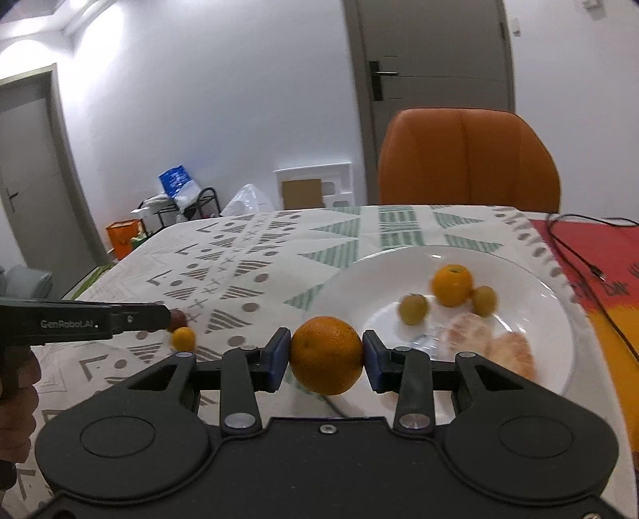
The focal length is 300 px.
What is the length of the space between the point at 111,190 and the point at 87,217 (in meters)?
0.35

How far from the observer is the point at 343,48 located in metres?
1.28

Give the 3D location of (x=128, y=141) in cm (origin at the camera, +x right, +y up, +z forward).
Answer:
(-152.9, 93.4, 175.3)

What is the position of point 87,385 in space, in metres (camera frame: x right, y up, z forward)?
(-0.249, -0.126, 0.212)

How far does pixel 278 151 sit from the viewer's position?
166.0 centimetres

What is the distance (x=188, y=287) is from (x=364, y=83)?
1.47m

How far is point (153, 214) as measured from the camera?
1934 millimetres

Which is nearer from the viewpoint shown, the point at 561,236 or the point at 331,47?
the point at 561,236

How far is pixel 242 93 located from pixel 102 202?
5.688 feet

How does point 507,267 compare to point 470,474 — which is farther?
point 507,267

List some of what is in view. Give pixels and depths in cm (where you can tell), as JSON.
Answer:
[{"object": "thin black cable", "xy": [574, 255]}, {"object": "smaller orange", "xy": [451, 285], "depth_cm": 23.9}, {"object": "glossy white plate", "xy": [530, 276], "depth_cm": 21.7}, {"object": "red patterned cloth", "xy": [598, 255]}, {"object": "small round ball", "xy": [184, 339], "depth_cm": 24.8}, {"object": "large orange", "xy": [326, 355], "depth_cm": 11.7}]

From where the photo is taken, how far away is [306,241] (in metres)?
0.40

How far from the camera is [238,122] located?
1.60 meters

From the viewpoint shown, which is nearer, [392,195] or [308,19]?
[392,195]

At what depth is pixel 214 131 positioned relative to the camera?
165.1 centimetres

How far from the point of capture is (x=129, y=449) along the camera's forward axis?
3.9 cm

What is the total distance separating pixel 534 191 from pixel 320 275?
60.3 centimetres

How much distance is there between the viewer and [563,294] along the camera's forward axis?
0.706ft
